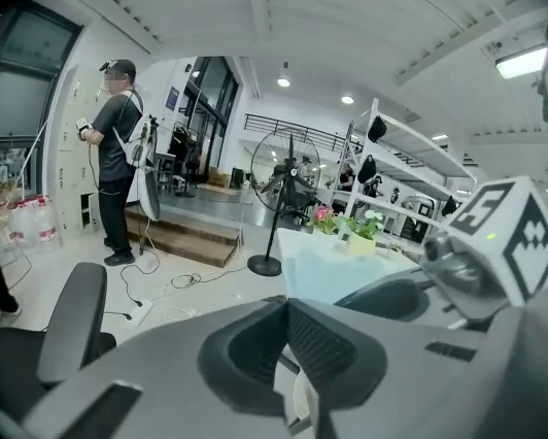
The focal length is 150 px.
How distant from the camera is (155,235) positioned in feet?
5.10

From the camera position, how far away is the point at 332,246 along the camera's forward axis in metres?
0.51

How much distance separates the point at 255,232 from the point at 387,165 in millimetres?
1921

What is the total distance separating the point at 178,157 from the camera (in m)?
3.06

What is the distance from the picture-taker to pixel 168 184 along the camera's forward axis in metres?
3.00

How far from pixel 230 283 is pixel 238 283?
0.07 metres

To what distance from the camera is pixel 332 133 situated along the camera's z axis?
6.29 meters

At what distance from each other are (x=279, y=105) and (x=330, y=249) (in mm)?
7807

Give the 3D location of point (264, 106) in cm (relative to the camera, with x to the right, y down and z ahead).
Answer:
(-52.0, -520.7, 632.9)

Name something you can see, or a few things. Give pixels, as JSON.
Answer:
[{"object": "towel", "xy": [333, 270]}]

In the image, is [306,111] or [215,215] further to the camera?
[306,111]

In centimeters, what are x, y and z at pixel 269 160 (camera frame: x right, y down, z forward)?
(-4.7, -55.5, 141.0)

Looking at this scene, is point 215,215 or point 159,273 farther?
point 215,215

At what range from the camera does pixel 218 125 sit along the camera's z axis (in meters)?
5.30

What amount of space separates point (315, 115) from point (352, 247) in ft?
24.80

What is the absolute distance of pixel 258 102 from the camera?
6.30m

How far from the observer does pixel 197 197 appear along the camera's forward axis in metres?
3.09
